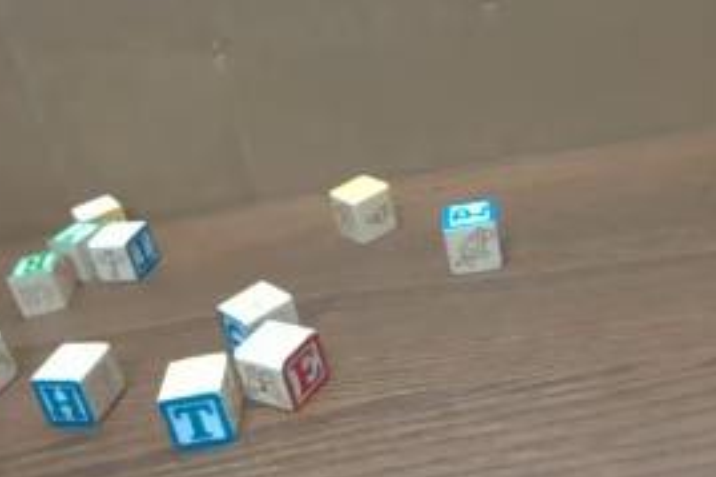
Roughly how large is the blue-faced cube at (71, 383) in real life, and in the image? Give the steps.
Actual size ≈ 4.4 cm
Edges: (33, 383), (123, 383)
Size in the image = 123 - 33 = 90 px
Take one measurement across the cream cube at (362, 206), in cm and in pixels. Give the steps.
Actual size ≈ 4.1 cm
Edges: (353, 178), (373, 239)
Size in the image = √((373 - 353)² + (239 - 178)²) = 64 px
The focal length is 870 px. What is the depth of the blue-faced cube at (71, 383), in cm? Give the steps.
Distance from the camera = focal length × actual size / size in the image = 870 × 4.4 / 90 = 42.5 cm
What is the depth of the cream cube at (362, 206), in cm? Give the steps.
Distance from the camera = focal length × actual size / size in the image = 870 × 4.1 / 64 = 55.7 cm
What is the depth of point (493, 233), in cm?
48.7
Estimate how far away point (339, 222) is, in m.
0.57
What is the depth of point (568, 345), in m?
0.42
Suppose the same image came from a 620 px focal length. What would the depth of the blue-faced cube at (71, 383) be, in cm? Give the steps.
Distance from the camera = focal length × actual size / size in the image = 620 × 4.4 / 90 = 30.3 cm
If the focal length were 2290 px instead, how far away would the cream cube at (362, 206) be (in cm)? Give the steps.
Distance from the camera = focal length × actual size / size in the image = 2290 × 4.1 / 64 = 146.7 cm
